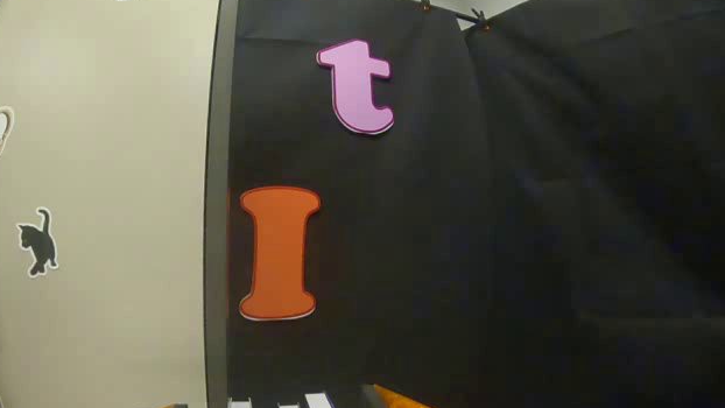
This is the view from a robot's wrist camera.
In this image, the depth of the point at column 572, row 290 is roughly 77.3 centimetres.
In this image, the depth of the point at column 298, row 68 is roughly 82.0 centimetres.
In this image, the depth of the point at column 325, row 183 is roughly 80.7 centimetres.
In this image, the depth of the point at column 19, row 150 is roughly 20.4 centimetres.
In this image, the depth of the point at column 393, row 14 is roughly 95.0 centimetres.
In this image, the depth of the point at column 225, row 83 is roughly 29.9 centimetres.
